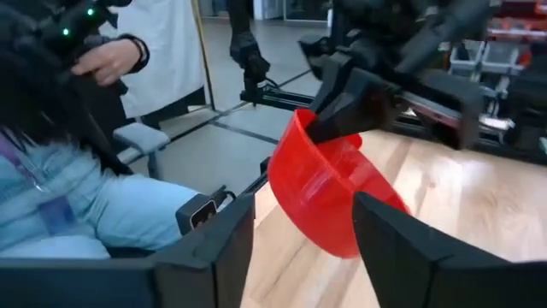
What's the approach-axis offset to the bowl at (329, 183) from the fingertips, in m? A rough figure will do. 0.03 m.
